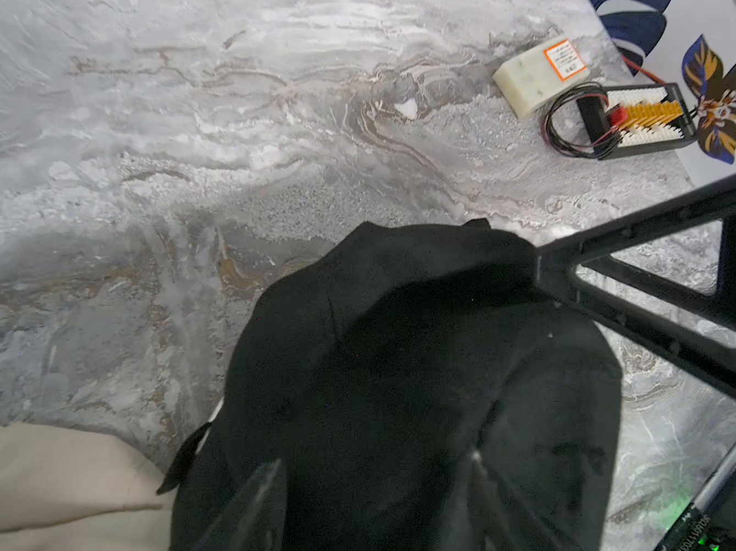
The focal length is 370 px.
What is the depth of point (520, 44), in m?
0.377
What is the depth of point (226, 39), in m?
0.279
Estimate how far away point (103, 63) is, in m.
0.248
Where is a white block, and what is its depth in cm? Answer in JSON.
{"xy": [535, 76], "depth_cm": 34.7}
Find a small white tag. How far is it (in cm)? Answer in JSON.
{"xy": [564, 57], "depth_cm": 36.6}
